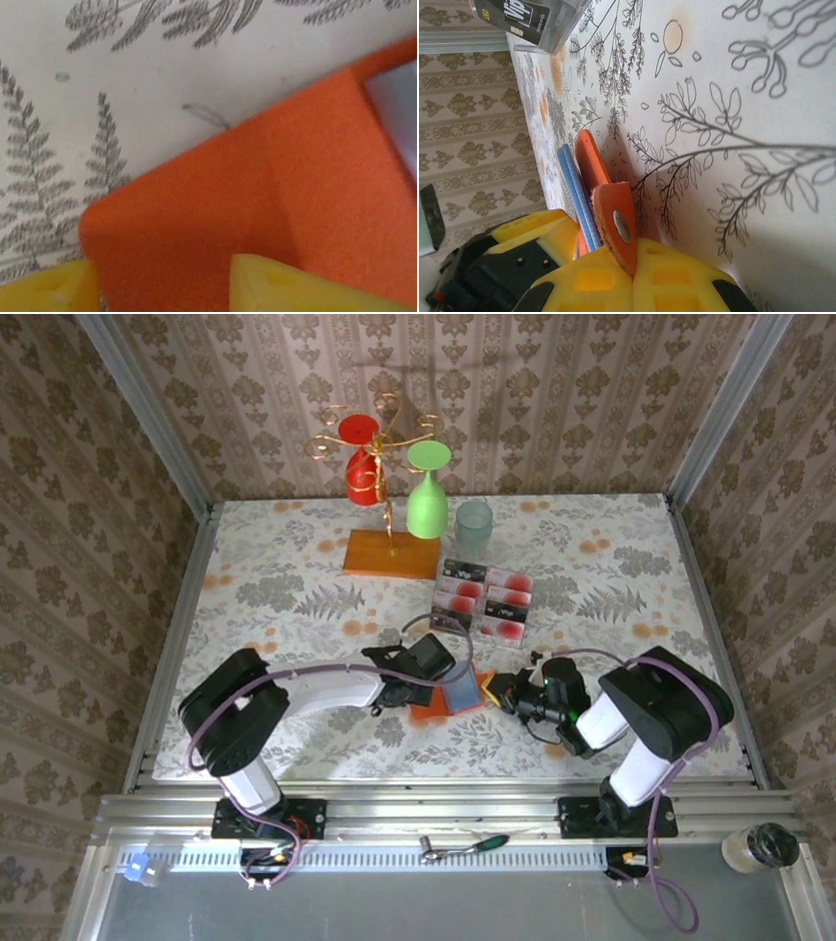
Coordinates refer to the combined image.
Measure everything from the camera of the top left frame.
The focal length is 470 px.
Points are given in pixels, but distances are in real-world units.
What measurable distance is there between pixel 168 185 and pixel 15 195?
36 millimetres

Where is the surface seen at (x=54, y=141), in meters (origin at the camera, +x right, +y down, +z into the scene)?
(-0.036, -0.003, 0.106)

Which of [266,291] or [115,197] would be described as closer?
[266,291]

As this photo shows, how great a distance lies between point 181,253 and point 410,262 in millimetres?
49

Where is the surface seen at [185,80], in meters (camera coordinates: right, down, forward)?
(-0.005, -0.017, 0.106)

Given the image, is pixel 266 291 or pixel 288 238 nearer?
pixel 266 291

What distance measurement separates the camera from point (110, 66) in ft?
0.345

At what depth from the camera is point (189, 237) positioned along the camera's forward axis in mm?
107

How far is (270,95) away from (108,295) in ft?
0.192

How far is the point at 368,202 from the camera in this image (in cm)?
10.7

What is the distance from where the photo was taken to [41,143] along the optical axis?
4.18 inches

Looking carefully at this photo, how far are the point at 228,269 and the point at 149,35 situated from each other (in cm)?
5.6

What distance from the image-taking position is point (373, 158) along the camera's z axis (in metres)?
0.107

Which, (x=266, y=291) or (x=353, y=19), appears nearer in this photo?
(x=266, y=291)

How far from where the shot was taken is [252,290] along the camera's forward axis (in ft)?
0.259

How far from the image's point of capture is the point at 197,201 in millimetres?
107

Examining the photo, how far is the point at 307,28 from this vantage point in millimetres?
107
